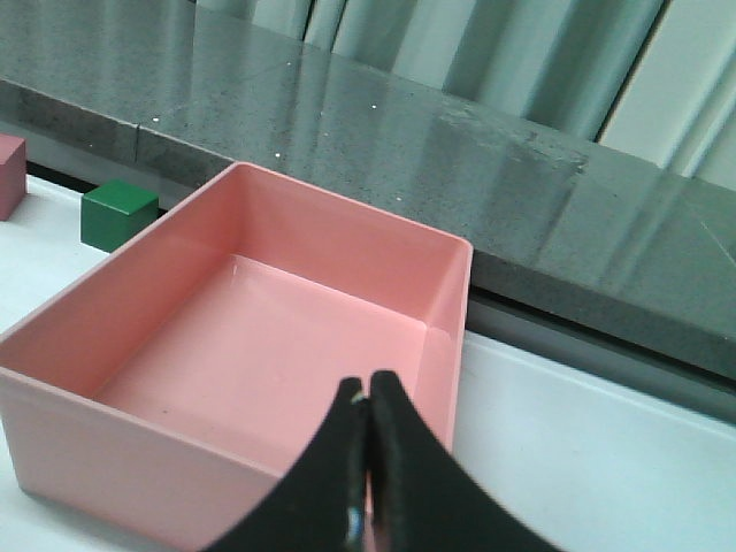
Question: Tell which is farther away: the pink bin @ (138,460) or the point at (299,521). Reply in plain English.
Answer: That's the pink bin @ (138,460).

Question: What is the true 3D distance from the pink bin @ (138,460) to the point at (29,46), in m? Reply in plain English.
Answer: Roughly 0.607 m.

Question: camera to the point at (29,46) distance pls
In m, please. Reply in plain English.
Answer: Looks like 0.676 m.

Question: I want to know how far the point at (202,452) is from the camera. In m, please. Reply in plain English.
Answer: Looks like 0.268 m.

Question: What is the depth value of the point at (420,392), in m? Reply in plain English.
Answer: Depth: 0.446 m.

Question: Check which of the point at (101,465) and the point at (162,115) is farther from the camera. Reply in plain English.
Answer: Farther: the point at (162,115)

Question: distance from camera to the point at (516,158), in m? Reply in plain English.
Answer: Roughly 0.838 m from the viewpoint.

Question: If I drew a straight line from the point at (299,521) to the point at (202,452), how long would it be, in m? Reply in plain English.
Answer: Around 0.222 m, point to point.

